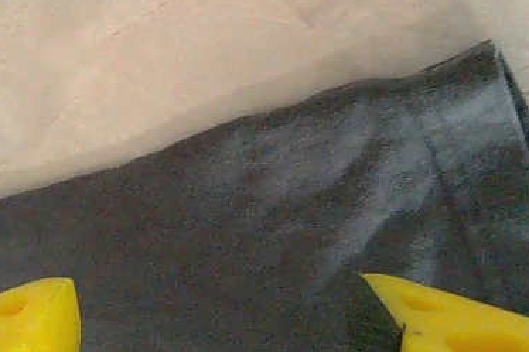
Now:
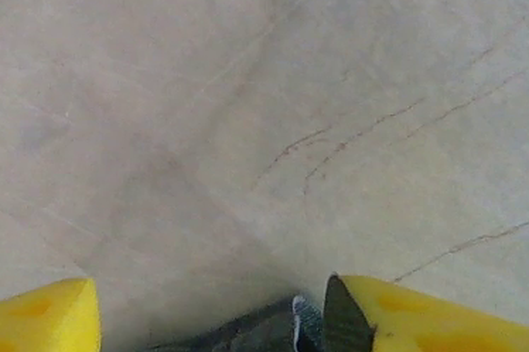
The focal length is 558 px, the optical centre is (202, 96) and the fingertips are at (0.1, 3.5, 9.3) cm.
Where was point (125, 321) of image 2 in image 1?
[329, 71]
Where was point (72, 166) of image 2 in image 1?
out of view
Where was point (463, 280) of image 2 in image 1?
out of view
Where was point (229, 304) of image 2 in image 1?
[424, 59]
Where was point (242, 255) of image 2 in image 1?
[447, 15]
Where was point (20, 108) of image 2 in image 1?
out of view
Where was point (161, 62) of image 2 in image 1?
out of view
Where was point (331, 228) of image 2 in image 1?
out of view
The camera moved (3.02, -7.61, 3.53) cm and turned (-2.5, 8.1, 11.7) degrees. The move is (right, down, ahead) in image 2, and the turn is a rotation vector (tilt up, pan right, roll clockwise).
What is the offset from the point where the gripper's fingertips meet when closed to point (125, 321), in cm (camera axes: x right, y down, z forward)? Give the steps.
Same point in image 1: (329, 71)
Lens distortion: small
Corrected for the turn = (329, 71) rotated by (2.5, -8.1, -11.7) degrees = (239, 31)
Shift in y = 31 - 321 = -290 px
Pixels from centre = 31 - 96 = -65 px
Depth = (focal length · move down - pixels from centre · move ahead) / shift = (558 · (-7.61) - (-65) · 3.53) / (-290) = (-4246.38 - (-229.45)) / (-290) = -4016.93 / (-290) = 13.9 cm
Right of the camera = (x - centre x) · depth / focal length = (125 - 202) · 13.9 / 558 = -1.9 cm
Down from the camera = (y - centre y) · depth / focal length = (321 - 96) · 13.9 / 558 = 5.6 cm
Offset = (right, down, depth) - fingertips = (-1.9, 5.6, 13.9) - (0.1, 3.5, 9.3) = (-2.0, 2.1, 4.6) cm
Between the fingers? no
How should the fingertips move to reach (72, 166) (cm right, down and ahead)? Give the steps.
Same point in image 1: out of view, so can't triangulate
Estimated depth ≈ 12.8 cm
Right of the camera = (x - centre x) · depth / focal length = (72 - 202) · 12.8 / 558 = -3.0 cm
Down from the camera = (y - centre y) · depth / focal length = (166 - 96) · 12.8 / 558 = 1.6 cm
Offset = (right, down, depth) - fingertips = (-3.0, 1.6, 12.8) - (0.1, 3.5, 9.3) = (-3.1, -1.9, 3.5) cm
Between the fingers? no
